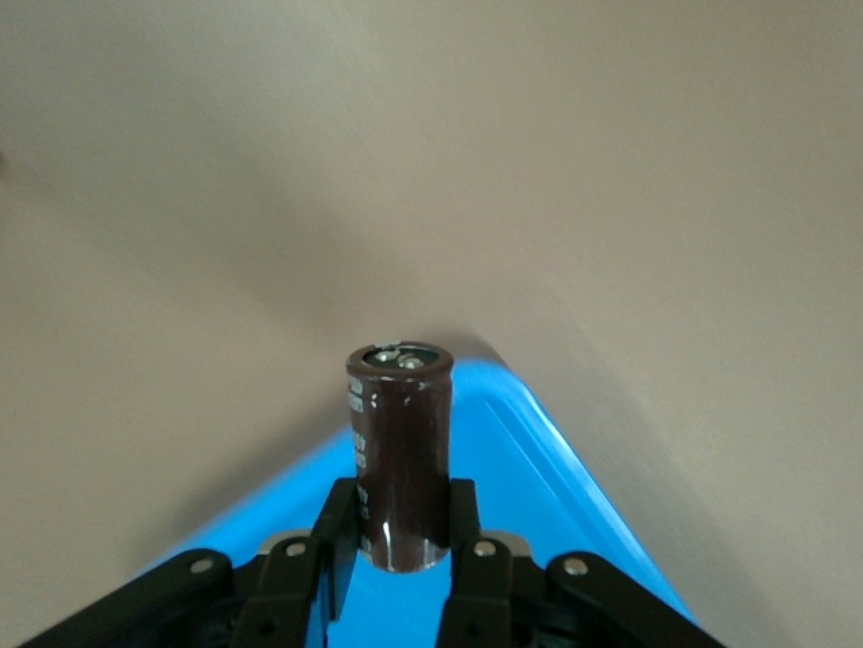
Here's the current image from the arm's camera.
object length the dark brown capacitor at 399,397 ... 0.065 meters
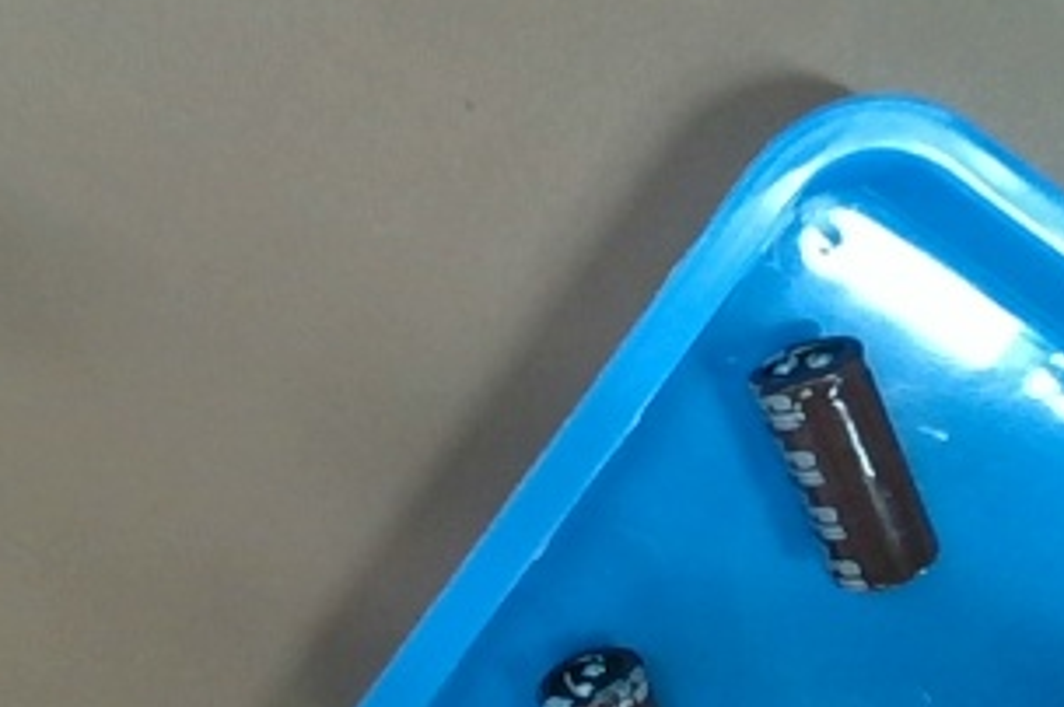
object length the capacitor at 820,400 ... 0.065 meters
